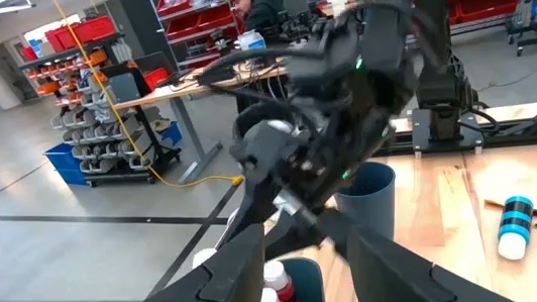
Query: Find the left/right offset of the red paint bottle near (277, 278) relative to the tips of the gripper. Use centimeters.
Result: left by 1.2 centimetres
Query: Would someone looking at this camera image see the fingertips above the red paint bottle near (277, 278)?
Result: yes
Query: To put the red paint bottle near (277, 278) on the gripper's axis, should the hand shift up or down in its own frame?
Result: down
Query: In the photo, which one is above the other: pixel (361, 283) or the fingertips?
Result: the fingertips
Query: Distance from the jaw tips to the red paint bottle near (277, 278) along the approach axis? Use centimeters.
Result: about 20.5 centimetres
